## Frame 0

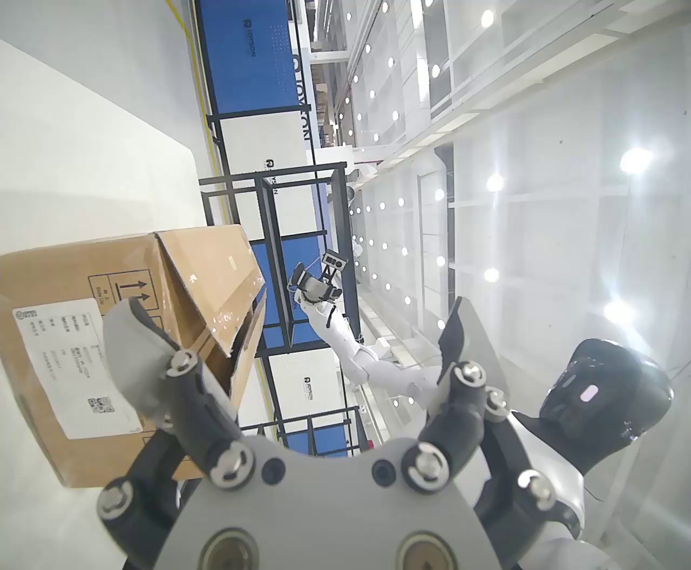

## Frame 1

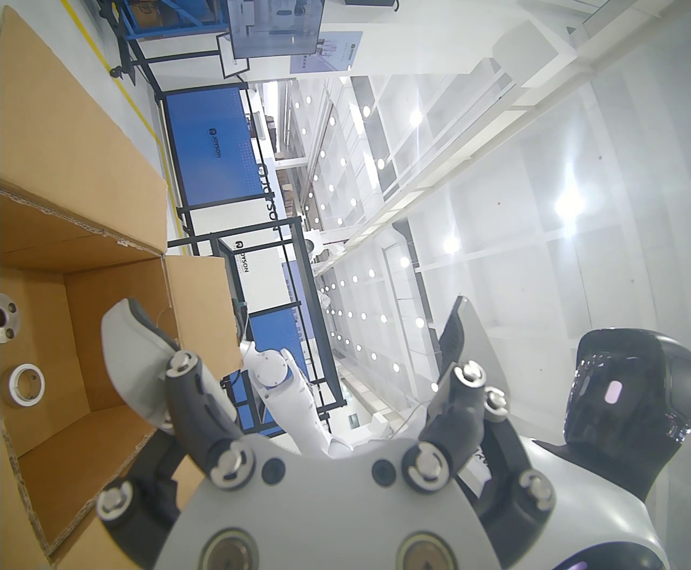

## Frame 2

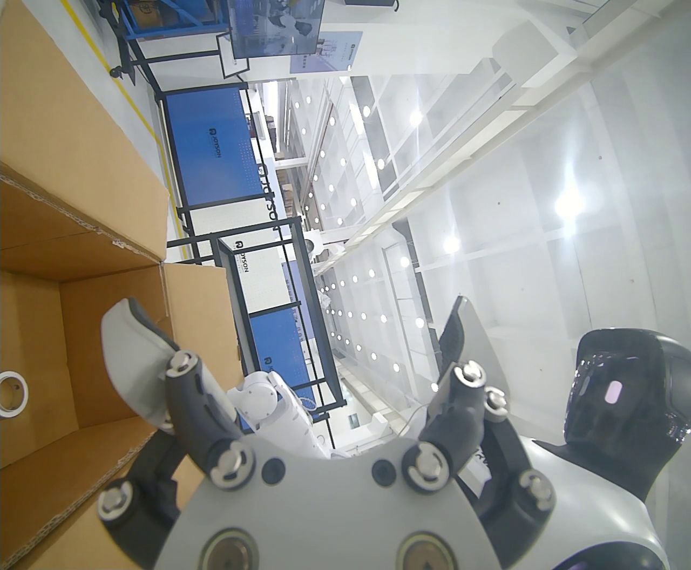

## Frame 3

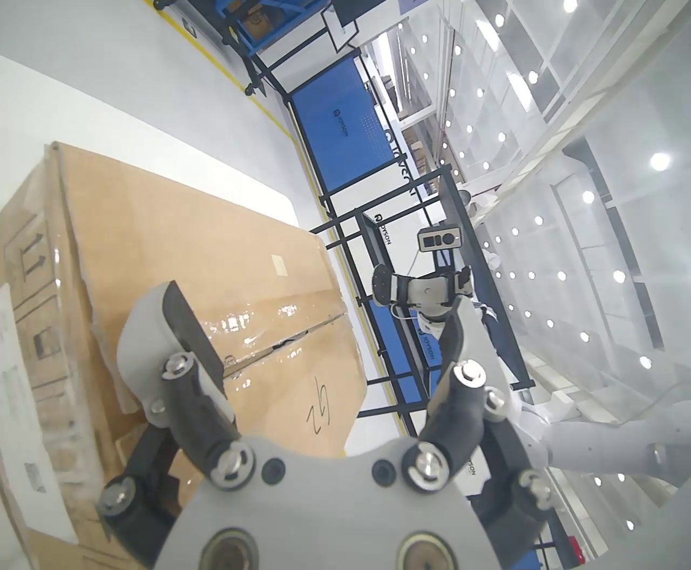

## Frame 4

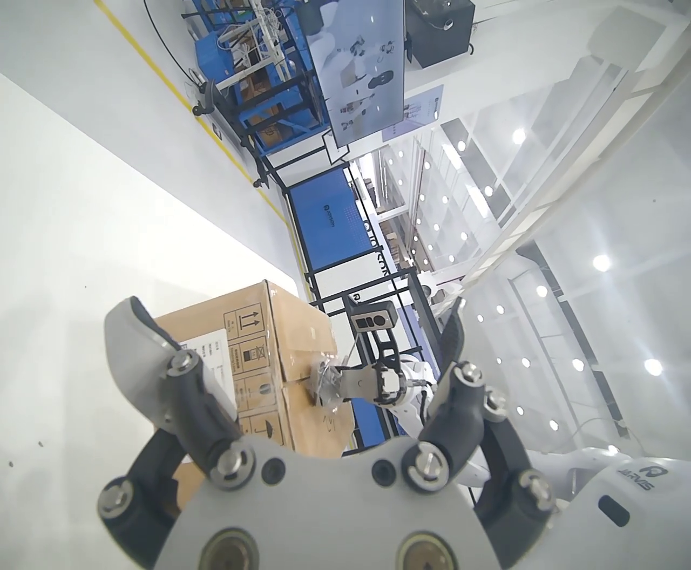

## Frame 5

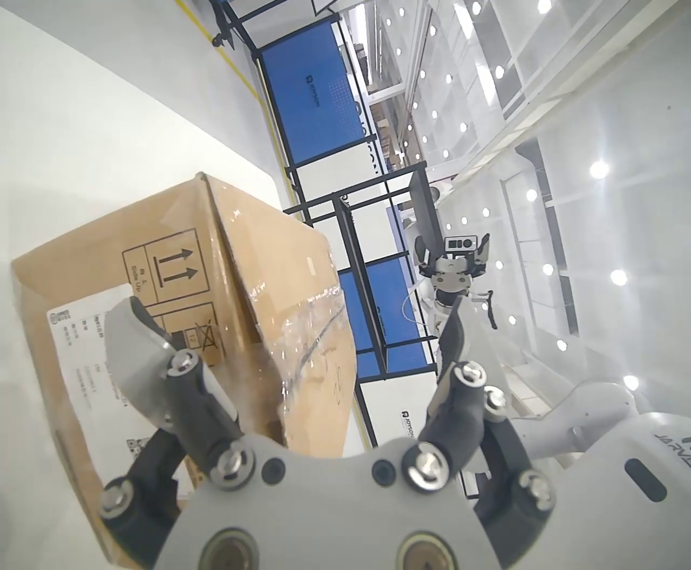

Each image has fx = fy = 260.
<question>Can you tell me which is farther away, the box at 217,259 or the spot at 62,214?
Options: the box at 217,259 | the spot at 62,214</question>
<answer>the spot at 62,214</answer>
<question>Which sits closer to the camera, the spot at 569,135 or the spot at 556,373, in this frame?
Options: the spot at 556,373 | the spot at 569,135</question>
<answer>the spot at 569,135</answer>
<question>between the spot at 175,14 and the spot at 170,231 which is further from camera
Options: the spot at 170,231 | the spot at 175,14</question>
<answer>the spot at 175,14</answer>
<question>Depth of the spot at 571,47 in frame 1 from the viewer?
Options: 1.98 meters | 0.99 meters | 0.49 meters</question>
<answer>1.98 meters</answer>
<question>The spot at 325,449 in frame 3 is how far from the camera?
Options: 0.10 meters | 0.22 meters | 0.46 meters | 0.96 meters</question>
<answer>0.22 meters</answer>
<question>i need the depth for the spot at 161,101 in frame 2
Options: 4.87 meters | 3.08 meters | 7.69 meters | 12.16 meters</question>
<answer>3.08 meters</answer>
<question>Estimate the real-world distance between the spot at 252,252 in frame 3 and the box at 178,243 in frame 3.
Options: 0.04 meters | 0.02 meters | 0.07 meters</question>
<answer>0.07 meters</answer>
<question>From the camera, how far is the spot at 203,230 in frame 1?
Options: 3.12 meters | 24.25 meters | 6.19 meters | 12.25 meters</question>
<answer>3.12 meters</answer>
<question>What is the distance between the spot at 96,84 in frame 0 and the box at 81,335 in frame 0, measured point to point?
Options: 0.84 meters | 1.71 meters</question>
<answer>1.71 meters</answer>
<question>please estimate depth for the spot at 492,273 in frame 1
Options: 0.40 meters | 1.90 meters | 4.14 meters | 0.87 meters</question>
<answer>4.14 meters</answer>
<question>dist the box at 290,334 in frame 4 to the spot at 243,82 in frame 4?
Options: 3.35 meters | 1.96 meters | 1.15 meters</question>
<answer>3.35 meters</answer>
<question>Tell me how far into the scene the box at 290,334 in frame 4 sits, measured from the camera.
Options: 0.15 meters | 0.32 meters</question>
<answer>0.32 meters</answer>
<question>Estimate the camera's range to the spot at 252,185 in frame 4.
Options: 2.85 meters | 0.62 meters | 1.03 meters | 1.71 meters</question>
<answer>2.85 meters</answer>
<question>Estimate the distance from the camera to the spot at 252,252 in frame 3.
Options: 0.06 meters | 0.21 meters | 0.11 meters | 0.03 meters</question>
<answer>0.21 meters</answer>
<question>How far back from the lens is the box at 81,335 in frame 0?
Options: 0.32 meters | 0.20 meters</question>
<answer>0.20 meters</answer>
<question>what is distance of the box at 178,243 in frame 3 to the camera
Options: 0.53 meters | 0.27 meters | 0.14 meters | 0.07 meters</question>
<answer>0.14 meters</answer>
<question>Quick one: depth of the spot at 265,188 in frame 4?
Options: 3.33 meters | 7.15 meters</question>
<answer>3.33 meters</answer>
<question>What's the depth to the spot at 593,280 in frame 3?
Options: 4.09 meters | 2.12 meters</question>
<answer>4.09 meters</answer>
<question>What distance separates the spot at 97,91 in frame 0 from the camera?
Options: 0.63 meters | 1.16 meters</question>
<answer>1.16 meters</answer>
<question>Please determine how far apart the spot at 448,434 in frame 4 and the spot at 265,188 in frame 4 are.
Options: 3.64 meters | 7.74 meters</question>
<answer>3.64 meters</answer>
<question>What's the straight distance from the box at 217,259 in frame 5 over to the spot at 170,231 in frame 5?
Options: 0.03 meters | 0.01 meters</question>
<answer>0.03 meters</answer>
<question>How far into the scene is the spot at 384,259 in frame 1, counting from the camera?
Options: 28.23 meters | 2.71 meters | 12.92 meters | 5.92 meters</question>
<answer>5.92 meters</answer>
